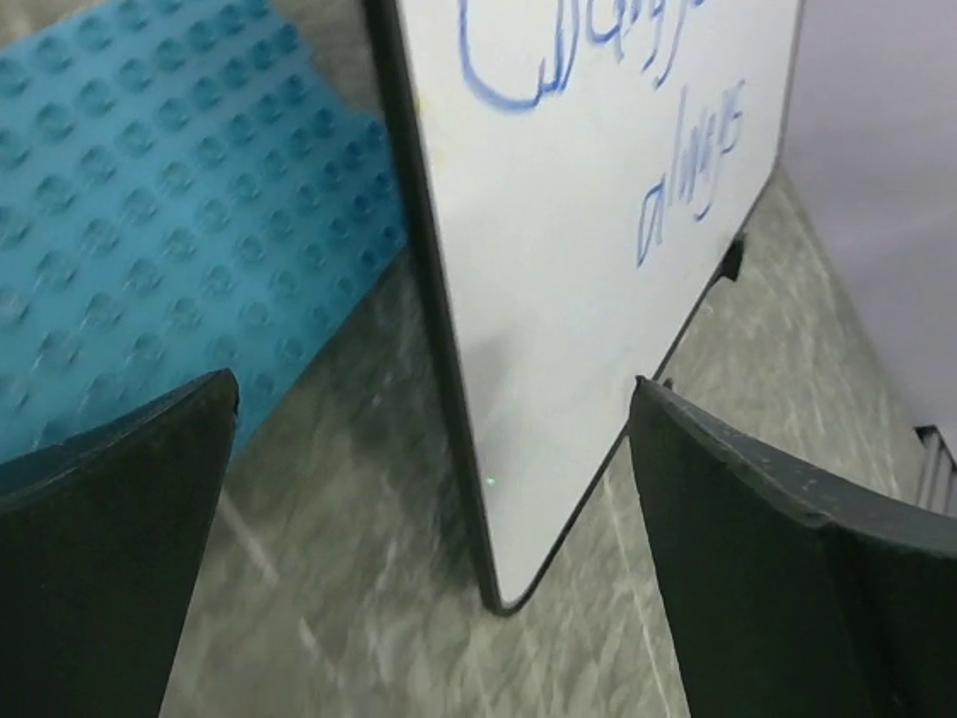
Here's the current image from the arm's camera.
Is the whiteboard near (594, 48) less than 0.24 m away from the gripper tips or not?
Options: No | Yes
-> Yes
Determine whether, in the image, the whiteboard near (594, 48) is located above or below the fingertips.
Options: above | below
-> above
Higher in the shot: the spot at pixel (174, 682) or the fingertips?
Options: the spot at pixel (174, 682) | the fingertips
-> the fingertips
